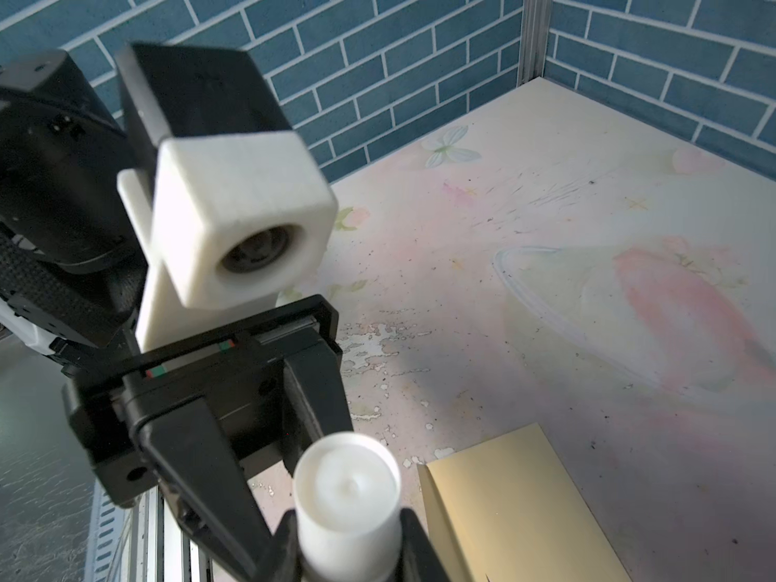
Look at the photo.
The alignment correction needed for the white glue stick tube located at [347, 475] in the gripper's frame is 0.1 in to the right and 1.0 in up.
